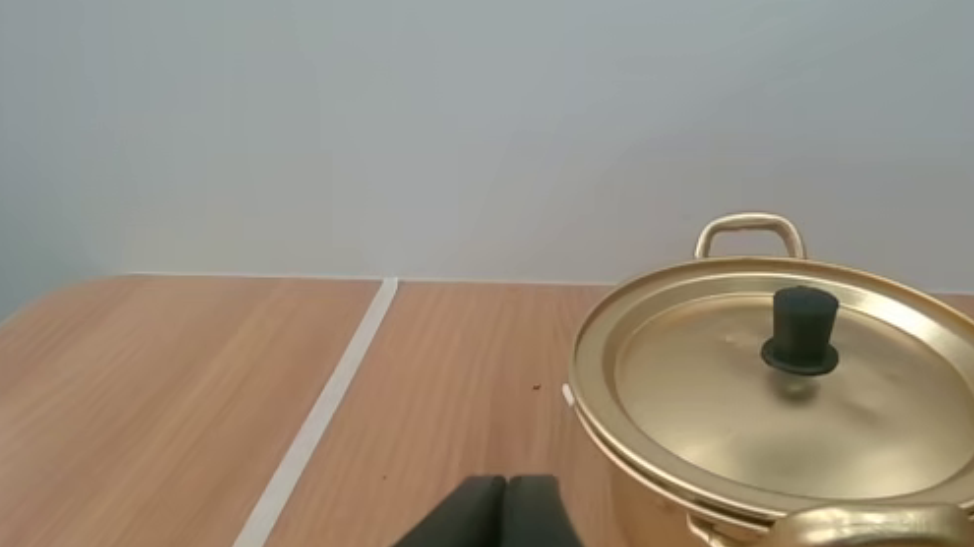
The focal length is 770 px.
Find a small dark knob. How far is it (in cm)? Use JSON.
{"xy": [805, 313], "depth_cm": 26.8}
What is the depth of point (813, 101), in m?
0.43
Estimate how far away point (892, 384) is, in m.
0.27
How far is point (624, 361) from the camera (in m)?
0.30
